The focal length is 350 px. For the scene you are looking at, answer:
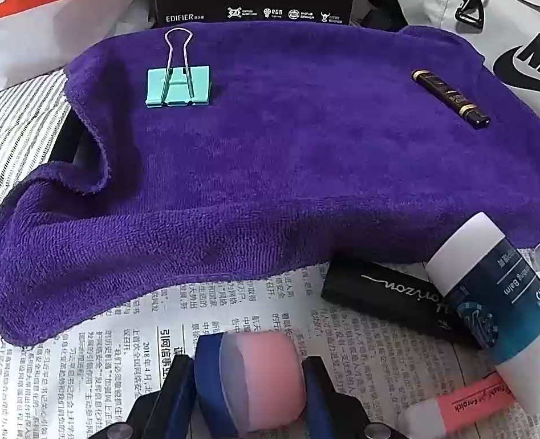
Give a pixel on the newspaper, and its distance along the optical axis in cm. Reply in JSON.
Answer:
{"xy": [24, 366], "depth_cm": 10.8}

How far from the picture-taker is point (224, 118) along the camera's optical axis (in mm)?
212

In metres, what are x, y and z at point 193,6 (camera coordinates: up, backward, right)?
(0.230, -0.317, -0.075)

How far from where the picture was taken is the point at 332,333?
132 millimetres

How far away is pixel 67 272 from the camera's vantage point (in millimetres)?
111

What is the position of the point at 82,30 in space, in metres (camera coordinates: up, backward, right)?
(0.185, -0.259, -0.166)

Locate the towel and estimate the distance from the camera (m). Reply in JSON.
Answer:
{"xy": [280, 154], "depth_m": 0.191}

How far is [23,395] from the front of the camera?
3.95 inches

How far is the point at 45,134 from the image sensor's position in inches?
8.29

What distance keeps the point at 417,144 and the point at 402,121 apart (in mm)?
26

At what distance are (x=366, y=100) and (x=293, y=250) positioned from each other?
0.161 metres

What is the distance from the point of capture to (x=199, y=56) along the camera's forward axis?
0.251 metres

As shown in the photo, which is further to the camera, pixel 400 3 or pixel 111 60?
pixel 400 3

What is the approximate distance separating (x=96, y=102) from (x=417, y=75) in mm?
255

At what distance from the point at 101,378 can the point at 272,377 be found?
6.7 cm

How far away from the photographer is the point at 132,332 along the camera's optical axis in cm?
12.5

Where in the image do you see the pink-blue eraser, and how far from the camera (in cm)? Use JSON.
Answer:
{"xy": [252, 386], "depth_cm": 9.8}

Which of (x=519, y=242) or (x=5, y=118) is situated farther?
(x=5, y=118)

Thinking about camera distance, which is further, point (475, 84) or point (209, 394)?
point (475, 84)

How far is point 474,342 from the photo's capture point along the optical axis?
125 mm
